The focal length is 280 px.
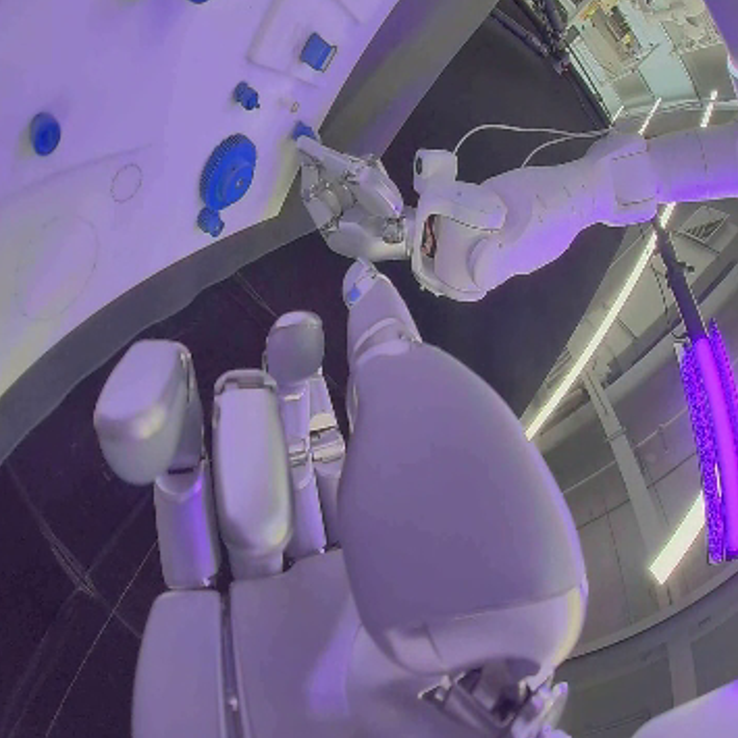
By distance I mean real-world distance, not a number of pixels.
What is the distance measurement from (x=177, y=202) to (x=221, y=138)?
55 millimetres

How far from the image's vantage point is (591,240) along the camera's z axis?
3.543 feet

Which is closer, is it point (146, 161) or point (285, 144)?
point (146, 161)

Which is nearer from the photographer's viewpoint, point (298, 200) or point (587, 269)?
point (298, 200)

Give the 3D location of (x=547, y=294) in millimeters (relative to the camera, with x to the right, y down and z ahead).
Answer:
(826, -284, 1127)

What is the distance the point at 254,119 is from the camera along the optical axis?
7.94 inches

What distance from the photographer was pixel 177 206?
0.189m

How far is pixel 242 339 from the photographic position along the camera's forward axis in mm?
900

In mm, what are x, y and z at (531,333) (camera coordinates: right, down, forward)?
(744, -135, 1158)

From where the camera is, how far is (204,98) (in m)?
0.140

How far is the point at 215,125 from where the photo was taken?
0.167 meters

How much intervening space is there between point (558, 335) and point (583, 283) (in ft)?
0.858

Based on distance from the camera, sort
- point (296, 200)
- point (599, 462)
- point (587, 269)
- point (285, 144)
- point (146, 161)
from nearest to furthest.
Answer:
point (146, 161) → point (285, 144) → point (296, 200) → point (587, 269) → point (599, 462)

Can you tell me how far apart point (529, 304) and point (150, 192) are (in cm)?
132.6

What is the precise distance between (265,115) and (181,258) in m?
0.139

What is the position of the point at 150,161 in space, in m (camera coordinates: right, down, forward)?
(-0.145, -0.111, 0.134)

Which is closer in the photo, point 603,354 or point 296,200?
point 296,200

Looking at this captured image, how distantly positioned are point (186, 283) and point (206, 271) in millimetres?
35

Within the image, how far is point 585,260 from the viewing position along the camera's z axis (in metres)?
1.101

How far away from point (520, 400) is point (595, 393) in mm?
1775

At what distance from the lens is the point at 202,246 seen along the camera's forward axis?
0.262m

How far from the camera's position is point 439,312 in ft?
3.734

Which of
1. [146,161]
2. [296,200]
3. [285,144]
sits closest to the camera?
[146,161]
